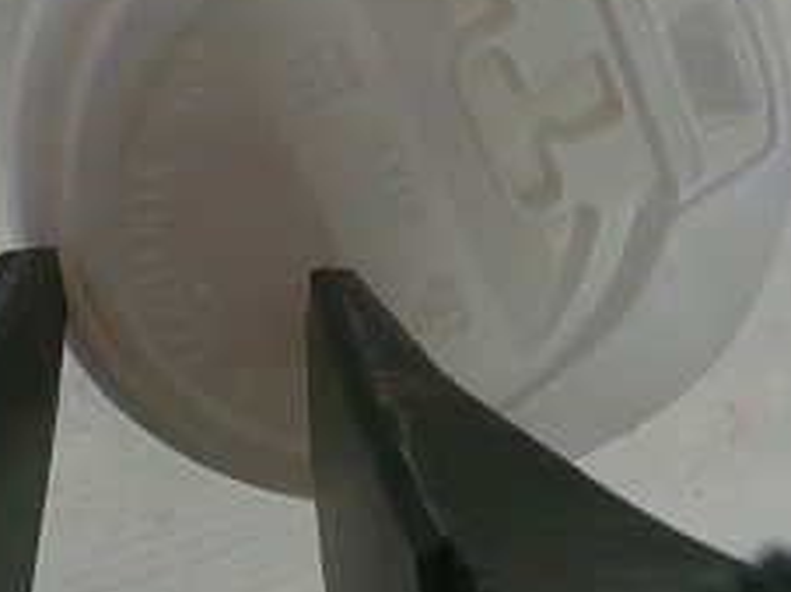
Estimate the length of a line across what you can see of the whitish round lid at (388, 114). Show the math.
Actual size ≈ 8.2 cm
Opposite edges: (12, 168), (778, 60)
Size in pixels = √((778 - 12)² + (168 - 60)²) = 774 px
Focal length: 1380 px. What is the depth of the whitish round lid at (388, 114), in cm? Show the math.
Distance = focal length × actual size / size in pixels = 1380 × 8.2 / 774 = 14.6 cm
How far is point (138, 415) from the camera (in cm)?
14.8
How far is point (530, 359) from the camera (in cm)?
15.1
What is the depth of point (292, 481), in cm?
15.4
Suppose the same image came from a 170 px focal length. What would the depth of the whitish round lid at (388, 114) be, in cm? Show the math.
Distance = focal length × actual size / size in pixels = 170 × 8.2 / 774 = 1.8 cm
